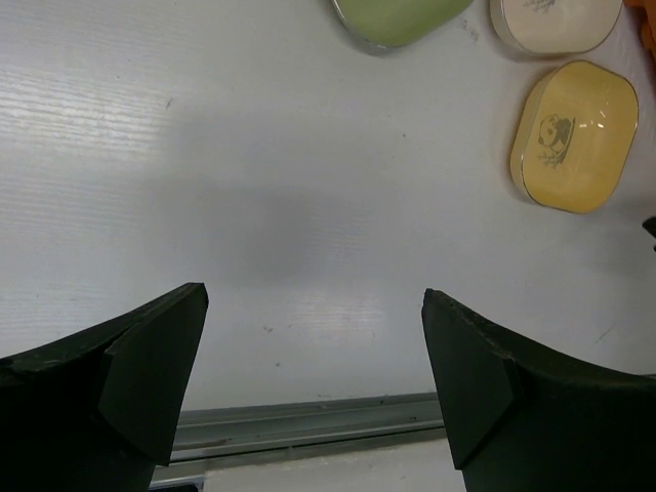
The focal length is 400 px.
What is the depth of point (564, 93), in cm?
42.1
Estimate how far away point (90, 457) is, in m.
0.08
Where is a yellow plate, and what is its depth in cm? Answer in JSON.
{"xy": [579, 118], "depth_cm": 44.0}
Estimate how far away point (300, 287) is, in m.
0.38
